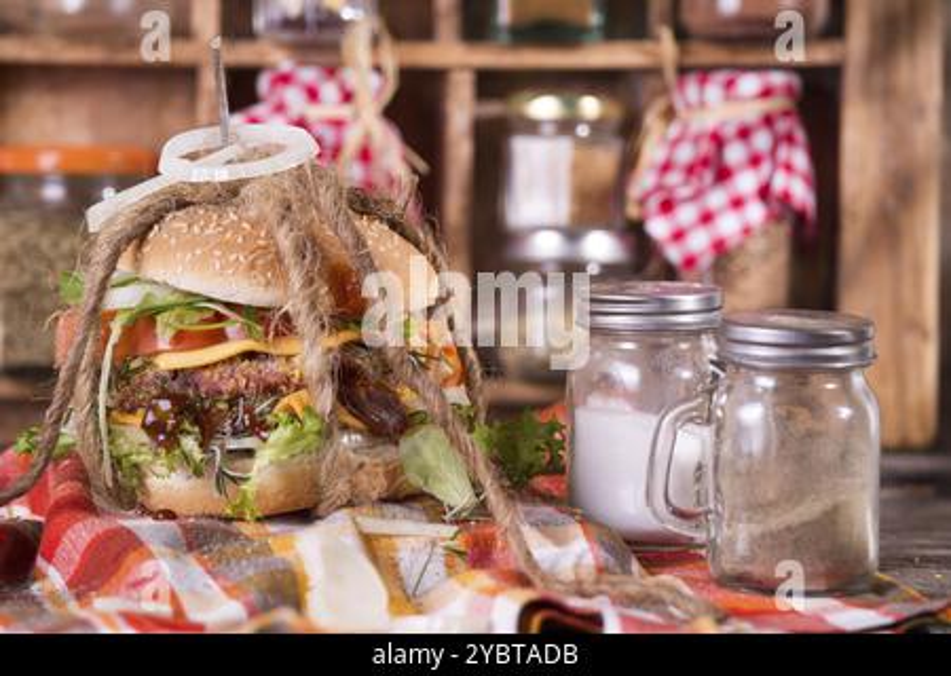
Q: Estimate the jar with white salt at (635, 400)'s real width, not how big it looks in the image. Measure in meters.
A: approximately 0.044m
Q: How long does the tomato slice at (155, 345) measure from end to end, in meters?
A: approximately 0.076m
Q: Could you estimate how far the top bun at (254, 260) is from the camera, in meters?
A: approximately 0.766m
Q: Width of the glass mason jar with handle at (782, 455) please. Measure in meters.
A: approximately 0.063m
Q: How far away from the viewer does the hamburger sit, in meters?
A: approximately 0.764m
Q: Give me the depth of the jar with white salt at (635, 400). Measure in meters.
A: approximately 0.754m
Q: Need to know how long the jar with white salt at (635, 400) is before moving on. Measure in meters.
A: approximately 0.079m
